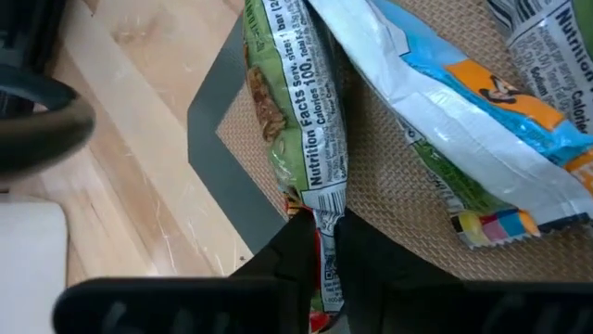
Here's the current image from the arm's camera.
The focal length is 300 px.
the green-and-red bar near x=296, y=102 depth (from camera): 83 mm
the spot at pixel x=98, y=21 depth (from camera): 199 mm
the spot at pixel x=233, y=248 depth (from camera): 132 mm
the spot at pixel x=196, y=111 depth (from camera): 145 mm
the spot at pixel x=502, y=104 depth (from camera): 64 mm
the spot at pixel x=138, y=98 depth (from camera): 173 mm
